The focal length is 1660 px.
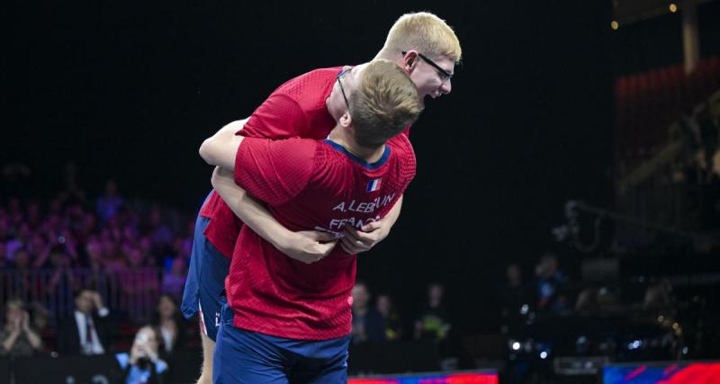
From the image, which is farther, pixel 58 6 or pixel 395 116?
pixel 58 6

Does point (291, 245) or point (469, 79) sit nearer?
point (291, 245)

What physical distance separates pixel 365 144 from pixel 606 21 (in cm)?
1539

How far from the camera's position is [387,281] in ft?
67.8

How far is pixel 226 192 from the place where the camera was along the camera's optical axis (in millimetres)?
4632

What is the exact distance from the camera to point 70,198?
1960cm

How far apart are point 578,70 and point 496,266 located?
2898 mm

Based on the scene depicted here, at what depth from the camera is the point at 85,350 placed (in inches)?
577

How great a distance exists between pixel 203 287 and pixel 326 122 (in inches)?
42.3

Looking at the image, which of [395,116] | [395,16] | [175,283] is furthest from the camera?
[175,283]

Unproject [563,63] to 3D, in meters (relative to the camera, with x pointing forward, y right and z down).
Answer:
(18.99, 2.33, -1.47)

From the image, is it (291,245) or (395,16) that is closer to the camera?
(291,245)

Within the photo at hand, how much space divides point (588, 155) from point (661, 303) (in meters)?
5.96

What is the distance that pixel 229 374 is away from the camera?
4.70 meters

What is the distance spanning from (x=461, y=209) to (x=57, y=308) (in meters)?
5.39

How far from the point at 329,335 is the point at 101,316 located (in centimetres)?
1066

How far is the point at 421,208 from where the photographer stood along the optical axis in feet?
66.8

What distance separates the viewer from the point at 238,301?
15.5ft

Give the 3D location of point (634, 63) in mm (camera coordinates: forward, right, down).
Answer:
(20611, 3414, -1598)

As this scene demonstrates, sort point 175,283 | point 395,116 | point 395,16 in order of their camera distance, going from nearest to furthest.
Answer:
point 395,116 < point 395,16 < point 175,283

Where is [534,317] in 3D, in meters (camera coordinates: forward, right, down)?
(14.76, 1.55, 1.11)

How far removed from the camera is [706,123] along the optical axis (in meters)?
19.1

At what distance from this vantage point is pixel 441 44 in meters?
5.44
